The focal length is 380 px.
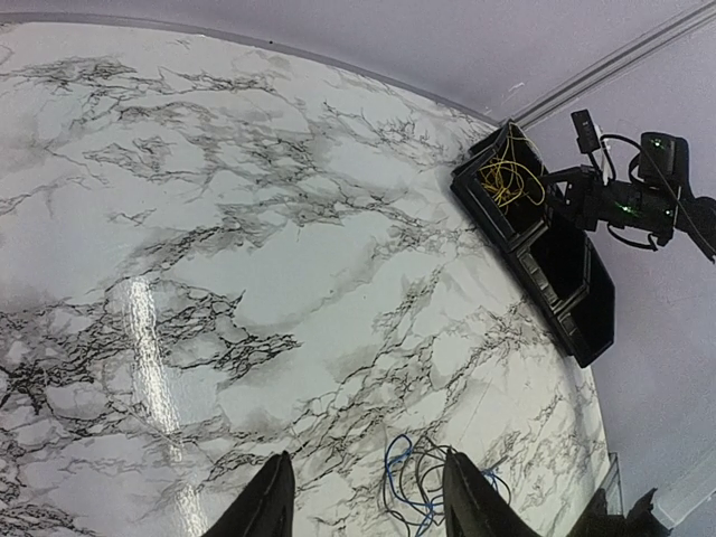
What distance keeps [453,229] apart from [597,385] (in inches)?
19.13

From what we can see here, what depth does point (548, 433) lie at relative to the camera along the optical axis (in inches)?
17.73

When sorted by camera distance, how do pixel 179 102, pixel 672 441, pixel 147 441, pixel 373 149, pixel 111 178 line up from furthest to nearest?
1. pixel 672 441
2. pixel 373 149
3. pixel 179 102
4. pixel 111 178
5. pixel 147 441

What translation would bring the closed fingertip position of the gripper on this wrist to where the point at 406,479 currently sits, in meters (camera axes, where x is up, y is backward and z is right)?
(-0.123, -0.202, 0.035)

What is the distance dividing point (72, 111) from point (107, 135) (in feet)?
0.136

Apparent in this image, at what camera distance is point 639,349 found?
572mm

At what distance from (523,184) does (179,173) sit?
47.6 cm

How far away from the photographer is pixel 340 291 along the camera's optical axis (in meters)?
0.319

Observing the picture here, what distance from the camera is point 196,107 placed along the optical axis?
0.286 metres

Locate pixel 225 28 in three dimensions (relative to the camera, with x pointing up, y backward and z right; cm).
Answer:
(27.3, -33.6, -15.4)

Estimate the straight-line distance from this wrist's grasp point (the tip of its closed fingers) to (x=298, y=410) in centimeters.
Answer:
18.1

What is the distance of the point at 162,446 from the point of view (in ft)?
0.643

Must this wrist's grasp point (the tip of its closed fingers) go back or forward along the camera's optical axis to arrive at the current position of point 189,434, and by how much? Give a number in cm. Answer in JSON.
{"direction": "forward", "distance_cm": 11.6}

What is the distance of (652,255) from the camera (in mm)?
548

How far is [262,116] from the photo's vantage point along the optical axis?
32.8cm

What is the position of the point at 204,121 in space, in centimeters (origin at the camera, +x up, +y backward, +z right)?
(13.3, -28.7, -13.9)

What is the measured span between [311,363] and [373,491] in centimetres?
11.8

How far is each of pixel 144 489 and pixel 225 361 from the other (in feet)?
0.338

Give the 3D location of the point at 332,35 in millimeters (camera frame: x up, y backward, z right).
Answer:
(301, -406, -40)

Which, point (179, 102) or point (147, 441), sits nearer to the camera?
point (147, 441)

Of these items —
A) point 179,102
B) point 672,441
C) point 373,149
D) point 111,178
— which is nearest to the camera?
point 111,178

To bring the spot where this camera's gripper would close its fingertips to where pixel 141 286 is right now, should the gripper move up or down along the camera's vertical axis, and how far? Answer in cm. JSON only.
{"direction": "up", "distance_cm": 4.6}

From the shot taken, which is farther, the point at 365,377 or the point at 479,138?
the point at 479,138

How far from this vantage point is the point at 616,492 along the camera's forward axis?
1.851 ft

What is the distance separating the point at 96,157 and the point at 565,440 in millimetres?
651

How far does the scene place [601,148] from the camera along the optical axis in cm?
37.8

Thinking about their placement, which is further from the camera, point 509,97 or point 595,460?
point 509,97
